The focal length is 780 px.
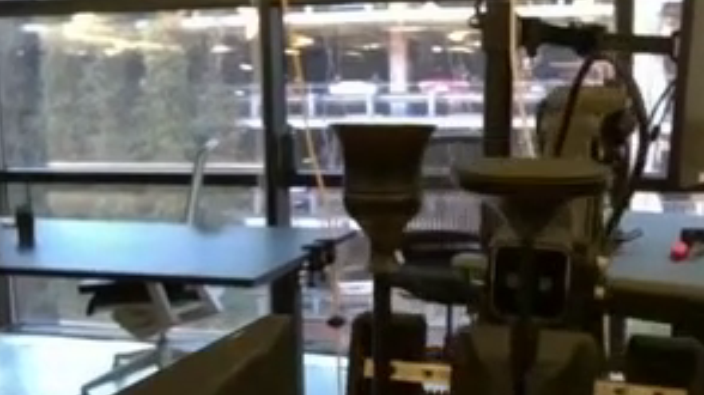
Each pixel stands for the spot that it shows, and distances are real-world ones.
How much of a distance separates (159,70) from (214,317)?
122.8 centimetres

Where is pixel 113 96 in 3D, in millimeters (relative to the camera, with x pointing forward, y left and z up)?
(3823, 1104, 472)

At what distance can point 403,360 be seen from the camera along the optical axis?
0.424m

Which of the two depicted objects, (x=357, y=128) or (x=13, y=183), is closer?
(x=357, y=128)

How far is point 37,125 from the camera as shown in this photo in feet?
12.969

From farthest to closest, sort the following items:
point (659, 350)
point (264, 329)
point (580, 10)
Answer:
point (580, 10) > point (659, 350) > point (264, 329)

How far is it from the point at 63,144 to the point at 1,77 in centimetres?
45.2

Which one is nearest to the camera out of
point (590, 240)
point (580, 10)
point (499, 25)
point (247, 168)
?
point (590, 240)

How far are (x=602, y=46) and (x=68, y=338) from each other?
3.387 meters

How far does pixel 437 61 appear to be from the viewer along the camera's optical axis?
132.19 inches

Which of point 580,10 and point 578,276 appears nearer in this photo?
point 578,276

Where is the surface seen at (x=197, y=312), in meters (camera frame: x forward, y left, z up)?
(3.214, 0.609, -0.465)

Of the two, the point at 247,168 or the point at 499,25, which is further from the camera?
the point at 247,168

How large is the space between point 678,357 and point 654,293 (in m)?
0.645

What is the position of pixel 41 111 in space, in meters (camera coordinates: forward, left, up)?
(3.938, 1.471, 0.412)

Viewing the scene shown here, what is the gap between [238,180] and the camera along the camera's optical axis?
145.23 inches

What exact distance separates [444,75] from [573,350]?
304.5 cm

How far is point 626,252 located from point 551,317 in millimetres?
819

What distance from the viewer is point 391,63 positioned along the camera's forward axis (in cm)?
342.4

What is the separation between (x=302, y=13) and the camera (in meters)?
3.520

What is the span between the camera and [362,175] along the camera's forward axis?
0.229 metres

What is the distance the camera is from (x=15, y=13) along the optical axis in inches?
154.23

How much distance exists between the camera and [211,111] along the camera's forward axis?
3.687m
